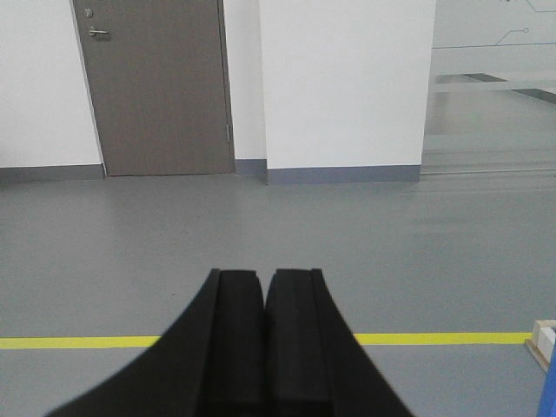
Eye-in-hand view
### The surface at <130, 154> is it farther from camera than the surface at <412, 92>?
yep

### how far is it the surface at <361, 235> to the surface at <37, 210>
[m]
roughly 1.86 m

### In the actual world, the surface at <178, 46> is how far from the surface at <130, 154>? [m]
roughly 0.80 m

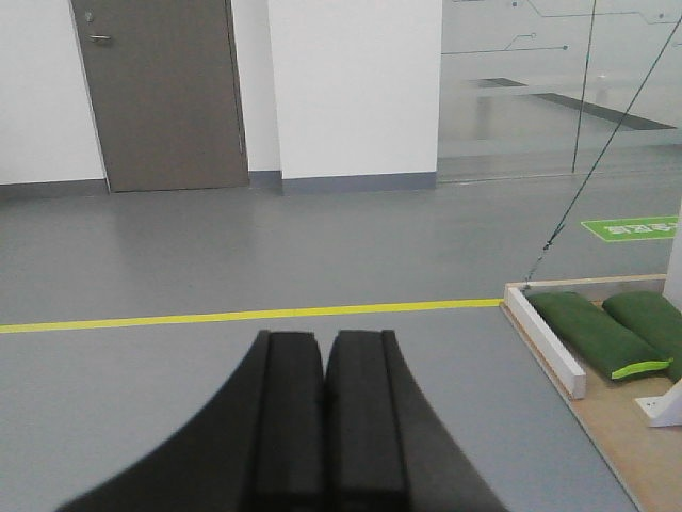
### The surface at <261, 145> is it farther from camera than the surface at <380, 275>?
yep

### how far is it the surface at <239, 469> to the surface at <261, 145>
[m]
roughly 3.37 m

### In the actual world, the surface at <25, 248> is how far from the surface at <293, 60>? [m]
roughly 1.71 m

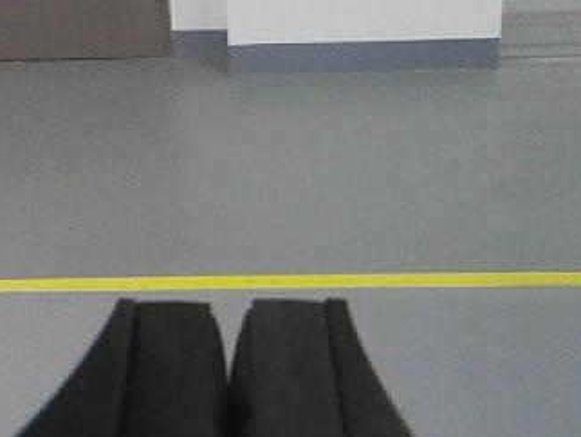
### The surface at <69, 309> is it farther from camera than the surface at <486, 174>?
nope

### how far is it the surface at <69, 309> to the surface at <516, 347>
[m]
roughly 0.87 m

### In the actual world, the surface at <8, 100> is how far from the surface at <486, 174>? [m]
roughly 1.63 m

